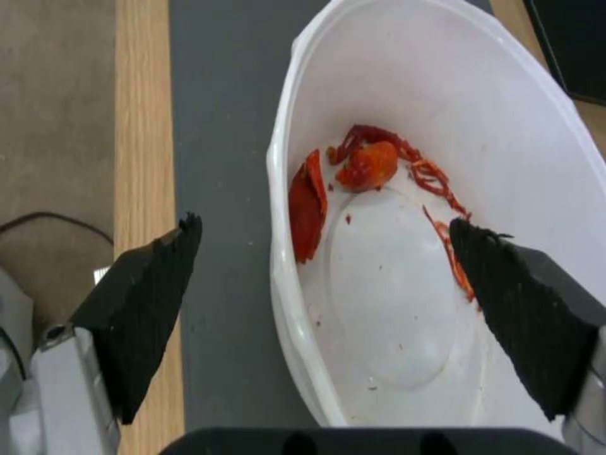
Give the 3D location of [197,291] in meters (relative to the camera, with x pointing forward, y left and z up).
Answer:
(0.181, 0.063, -0.029)

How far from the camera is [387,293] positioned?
8.85 inches

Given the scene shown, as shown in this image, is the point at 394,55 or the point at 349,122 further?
the point at 349,122

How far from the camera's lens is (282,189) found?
11.3 centimetres

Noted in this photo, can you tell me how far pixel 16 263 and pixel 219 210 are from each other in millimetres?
890

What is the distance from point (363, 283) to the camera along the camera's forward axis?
0.221 meters

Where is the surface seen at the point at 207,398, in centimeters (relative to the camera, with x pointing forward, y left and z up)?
(16.8, 5.3, -7.1)

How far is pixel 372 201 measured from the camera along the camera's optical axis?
0.240 m

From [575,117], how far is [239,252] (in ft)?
0.756

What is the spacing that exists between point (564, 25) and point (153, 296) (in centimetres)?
54.6

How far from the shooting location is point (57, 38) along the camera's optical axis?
3.084ft

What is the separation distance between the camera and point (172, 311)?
0.321ft

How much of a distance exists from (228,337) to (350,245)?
0.324 feet

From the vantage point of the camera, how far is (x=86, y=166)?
34.53 inches

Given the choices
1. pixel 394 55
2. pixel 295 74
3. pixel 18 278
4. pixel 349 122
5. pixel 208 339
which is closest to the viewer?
pixel 295 74

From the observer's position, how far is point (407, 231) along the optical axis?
0.801 ft

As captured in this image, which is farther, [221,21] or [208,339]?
[221,21]

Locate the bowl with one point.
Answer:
[404,265]
